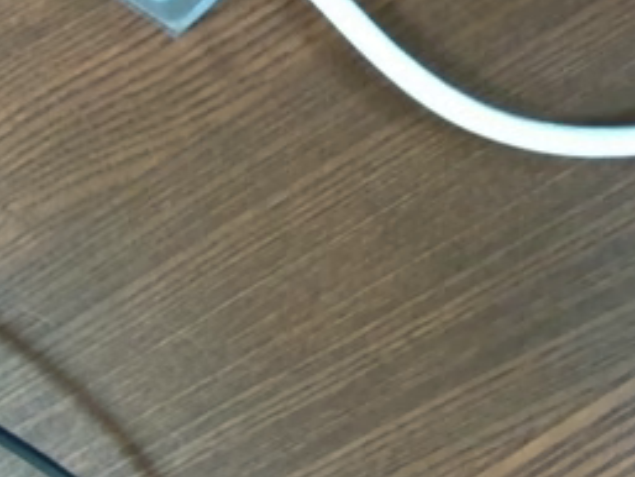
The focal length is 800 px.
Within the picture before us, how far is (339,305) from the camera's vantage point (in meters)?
0.22

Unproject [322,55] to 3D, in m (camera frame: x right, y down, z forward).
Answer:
(0.001, -0.050, 0.220)

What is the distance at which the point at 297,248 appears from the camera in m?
0.22

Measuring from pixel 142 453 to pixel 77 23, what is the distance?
12.1 centimetres

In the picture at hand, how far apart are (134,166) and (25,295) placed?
1.86 inches

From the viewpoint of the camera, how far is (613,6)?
0.22 metres

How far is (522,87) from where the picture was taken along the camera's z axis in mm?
218

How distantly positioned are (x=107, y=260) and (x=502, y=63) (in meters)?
0.12

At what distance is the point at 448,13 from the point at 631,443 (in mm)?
124

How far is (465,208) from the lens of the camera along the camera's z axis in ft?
0.71

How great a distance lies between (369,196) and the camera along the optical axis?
0.22 metres

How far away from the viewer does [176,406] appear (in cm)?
21.8

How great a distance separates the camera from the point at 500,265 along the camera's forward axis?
21.7cm

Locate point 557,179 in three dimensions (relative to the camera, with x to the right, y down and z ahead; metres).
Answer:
(0.063, -0.016, 0.217)

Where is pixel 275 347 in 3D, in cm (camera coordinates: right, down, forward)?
(-1.2, 3.0, 21.8)

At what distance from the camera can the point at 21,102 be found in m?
0.22

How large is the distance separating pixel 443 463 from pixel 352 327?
0.04m

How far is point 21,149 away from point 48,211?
0.063 ft
